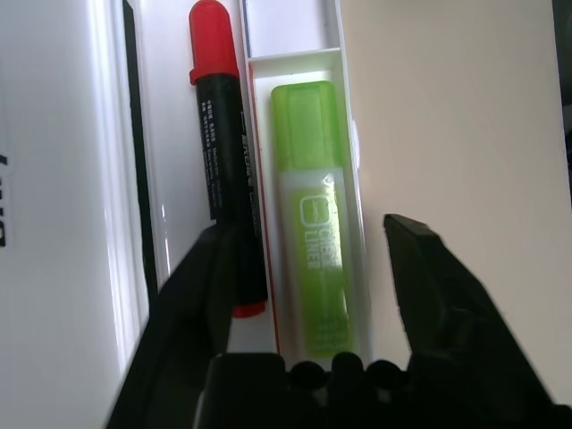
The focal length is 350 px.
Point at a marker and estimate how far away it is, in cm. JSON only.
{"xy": [215, 78], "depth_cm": 13.2}
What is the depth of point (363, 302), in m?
0.139
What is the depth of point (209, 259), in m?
0.091
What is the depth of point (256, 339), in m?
0.138
